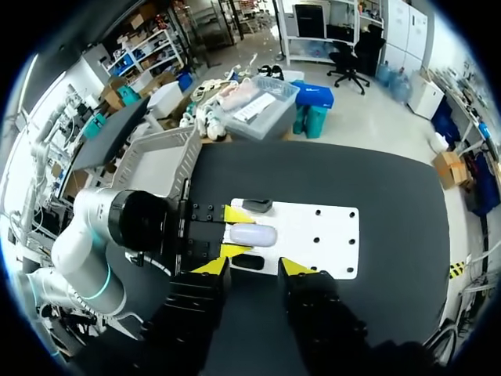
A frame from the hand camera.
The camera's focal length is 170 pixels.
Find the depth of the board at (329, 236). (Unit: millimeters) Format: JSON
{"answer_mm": 315}
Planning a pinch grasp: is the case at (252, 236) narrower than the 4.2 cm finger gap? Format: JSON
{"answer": true}
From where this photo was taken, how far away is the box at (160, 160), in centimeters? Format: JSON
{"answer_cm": 53}
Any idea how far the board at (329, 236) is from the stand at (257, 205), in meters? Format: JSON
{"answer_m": 0.17}
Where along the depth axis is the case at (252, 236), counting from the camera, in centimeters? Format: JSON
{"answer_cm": 16}
